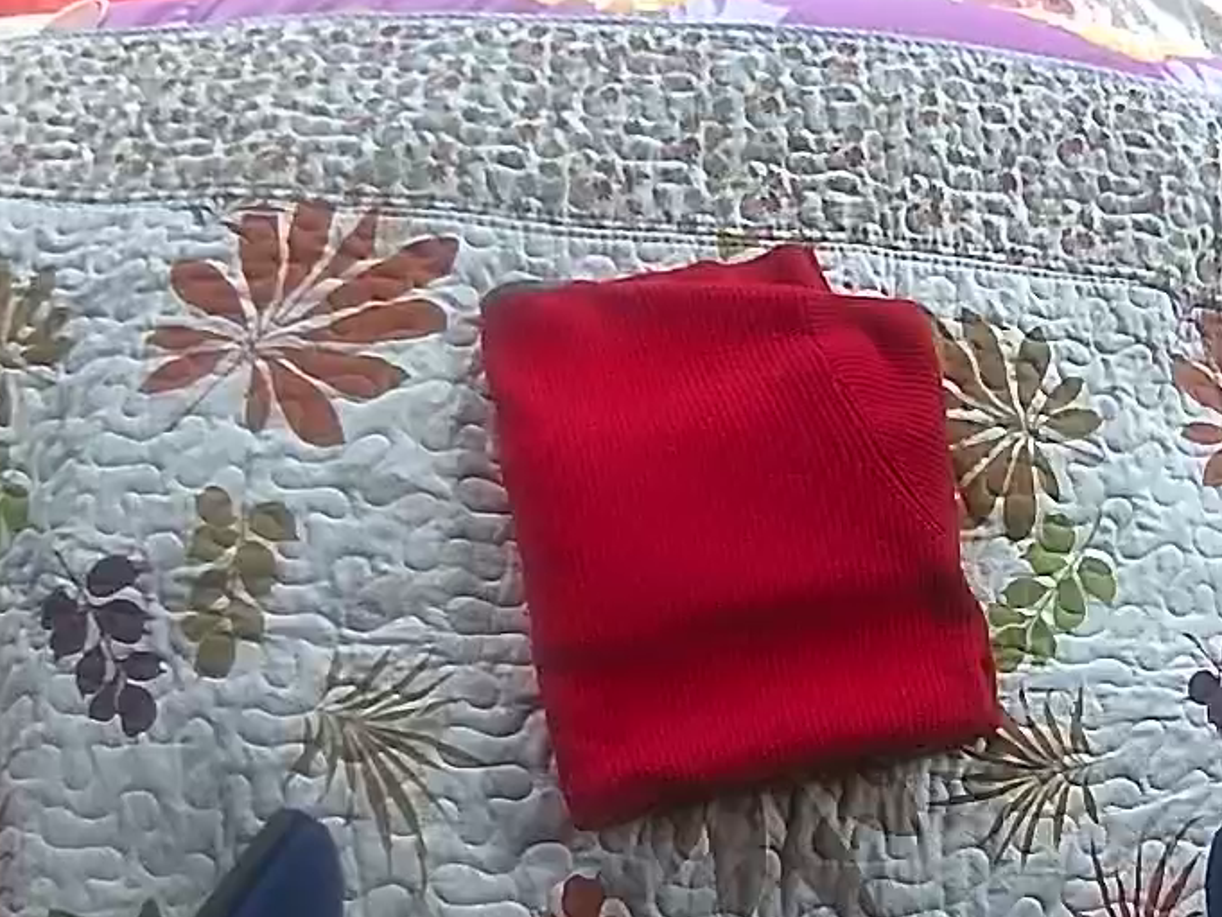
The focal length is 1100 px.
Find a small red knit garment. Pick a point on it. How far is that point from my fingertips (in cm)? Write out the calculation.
Where the fingertips would meet: at (772, 789), depth ≈ 13.1 cm
Small red knit garment: at (729, 467), depth ≈ 54.8 cm
Ahead = object depth − fingertip depth = 54.8 − 13.1 = 41.7 cm
Right of the fingertips ≈ -2.2 cm
Down from the fingertips ≈ -5.2 cm
Distance = √(ahead² + right² + down²) = √(41.7² + (-2.2)² + (-5.2)²) = 42.1 cm
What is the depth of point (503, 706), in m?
0.508
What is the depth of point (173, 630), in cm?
48.1
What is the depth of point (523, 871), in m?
0.485
